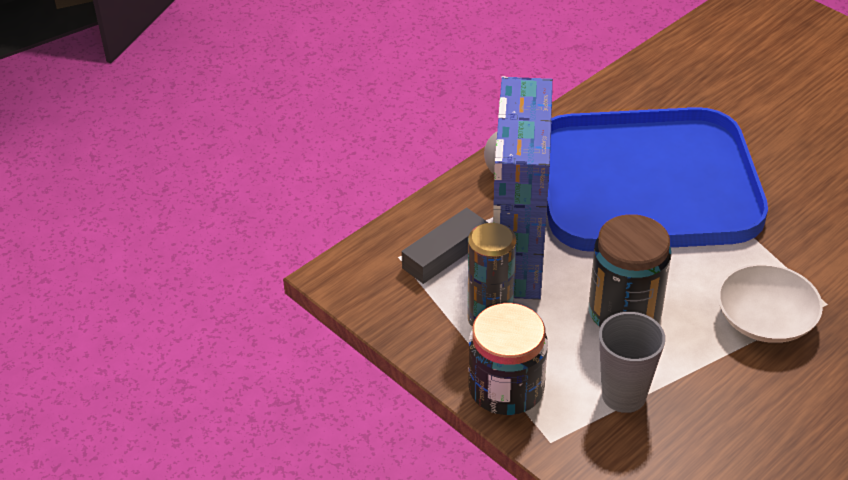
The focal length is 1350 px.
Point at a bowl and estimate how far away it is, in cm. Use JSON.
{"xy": [769, 302], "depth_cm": 158.9}
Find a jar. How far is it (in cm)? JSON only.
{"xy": [629, 268], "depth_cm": 148.1}
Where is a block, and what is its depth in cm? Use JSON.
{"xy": [440, 246], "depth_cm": 162.9}
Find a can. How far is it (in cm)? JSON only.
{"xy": [490, 268], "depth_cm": 148.6}
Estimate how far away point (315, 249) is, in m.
2.824
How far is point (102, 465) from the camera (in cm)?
243.3
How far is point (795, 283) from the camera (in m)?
1.586
